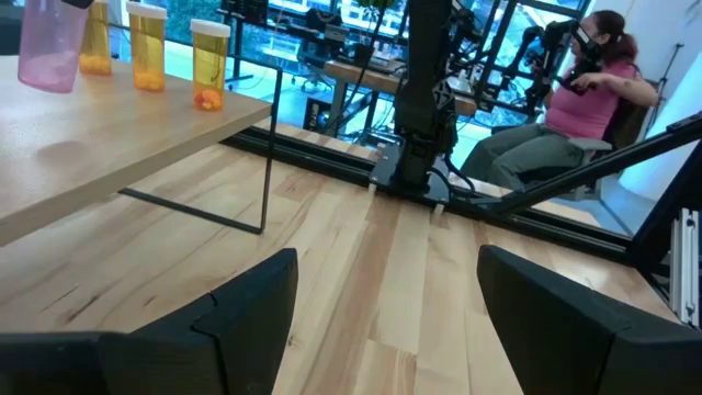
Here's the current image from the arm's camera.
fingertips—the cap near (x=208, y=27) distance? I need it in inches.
Around 8.9 in to the cap near (x=208, y=27).
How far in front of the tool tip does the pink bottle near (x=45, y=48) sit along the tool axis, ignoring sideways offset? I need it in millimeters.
94 mm or so.
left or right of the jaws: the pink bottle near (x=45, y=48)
Left, no doubt.
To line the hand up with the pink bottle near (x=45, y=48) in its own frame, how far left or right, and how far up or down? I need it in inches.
It's 6.5 in to the left and 2.6 in up in the gripper's frame.
